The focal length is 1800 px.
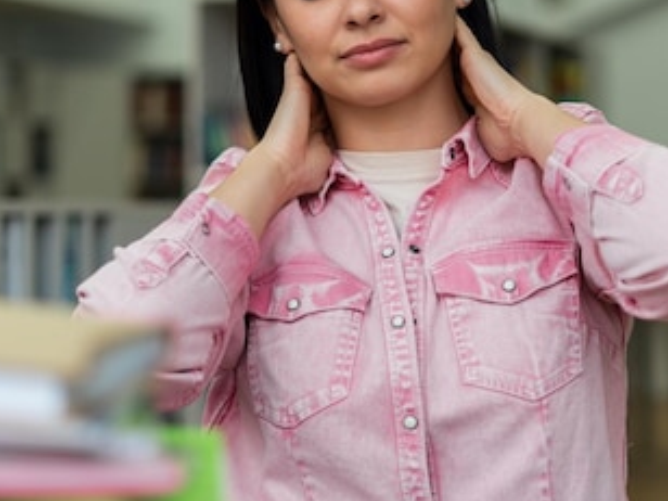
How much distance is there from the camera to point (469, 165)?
5.83 ft

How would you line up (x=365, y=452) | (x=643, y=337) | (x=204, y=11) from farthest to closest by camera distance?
(x=643, y=337), (x=204, y=11), (x=365, y=452)

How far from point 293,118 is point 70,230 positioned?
3.22 metres

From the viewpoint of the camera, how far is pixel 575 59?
9.74 meters

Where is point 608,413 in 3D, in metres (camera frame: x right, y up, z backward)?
(0.27, -0.16, -1.74)

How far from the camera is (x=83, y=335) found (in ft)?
2.27

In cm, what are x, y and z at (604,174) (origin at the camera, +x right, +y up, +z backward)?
(25, 7, -164)

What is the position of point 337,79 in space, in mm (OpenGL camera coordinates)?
(3, 167, -1749)

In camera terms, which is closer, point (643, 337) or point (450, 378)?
point (450, 378)

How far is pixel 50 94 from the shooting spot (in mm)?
9404

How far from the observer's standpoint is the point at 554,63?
31.1ft

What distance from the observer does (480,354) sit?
167 cm

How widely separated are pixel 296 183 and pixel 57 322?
1.03 m

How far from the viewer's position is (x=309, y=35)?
1735 millimetres

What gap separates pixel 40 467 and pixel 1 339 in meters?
0.05

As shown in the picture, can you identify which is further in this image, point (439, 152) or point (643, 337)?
point (643, 337)

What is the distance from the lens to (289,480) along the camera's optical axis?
1695 mm

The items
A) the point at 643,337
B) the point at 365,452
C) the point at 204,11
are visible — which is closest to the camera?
the point at 365,452

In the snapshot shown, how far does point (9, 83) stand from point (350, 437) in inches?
308

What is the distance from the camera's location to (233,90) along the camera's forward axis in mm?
6440

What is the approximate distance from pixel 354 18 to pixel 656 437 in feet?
22.2

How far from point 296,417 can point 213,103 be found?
15.3 ft

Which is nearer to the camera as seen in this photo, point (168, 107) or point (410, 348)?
point (410, 348)
